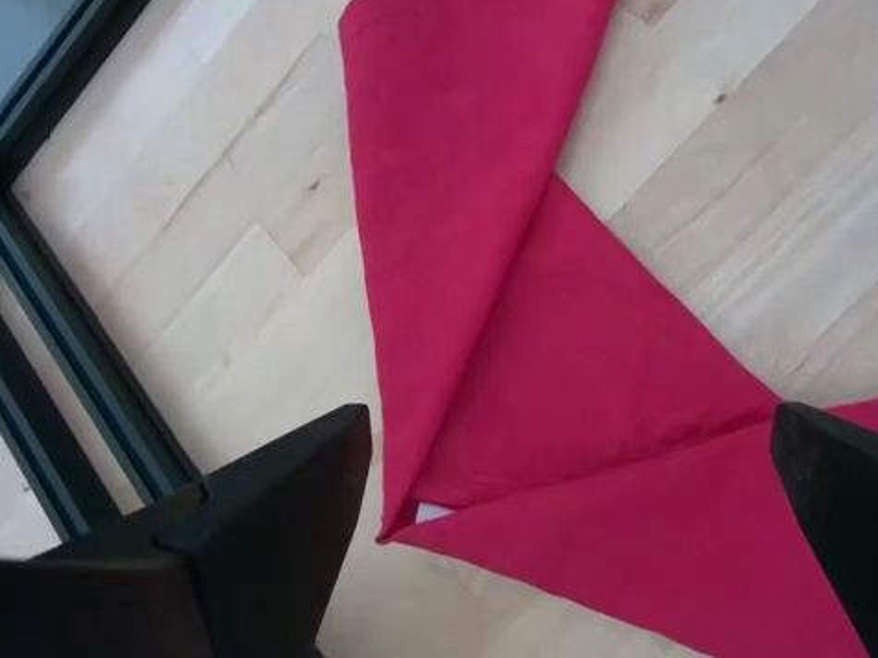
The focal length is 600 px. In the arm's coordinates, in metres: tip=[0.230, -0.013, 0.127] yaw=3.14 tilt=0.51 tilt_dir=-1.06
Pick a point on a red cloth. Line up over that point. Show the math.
Red cloth: pixel (577, 411)
Going straight down, the gripper lands at: (640, 410)
Gap right in the picture ≈ -0.025 m
Gap up in the picture ≈ 0.000 m
Picture right, in the arm's axes = (cos(yaw), sin(yaw)) = (cos(3.14), sin(3.14)) = (-1.000, 0.002)
Picture up, in the arm's axes = (-sin(yaw), cos(yaw)) = (-0.002, -1.000)
Move = gap right · picture right + gap up · picture up = -0.025 · (-1.000, 0.002) + 0.000 · (-0.002, -1.000) = (0.025, 0.000) m
Target = tip + move = (0.230, -0.013) + (0.025, 0.000) = (0.255, -0.013) m
Distance to move = √(0.025² + 0.000²) = 0.025 m
Lined up already (within 0.02 m)? 0.025 ≥ 0.02, so no
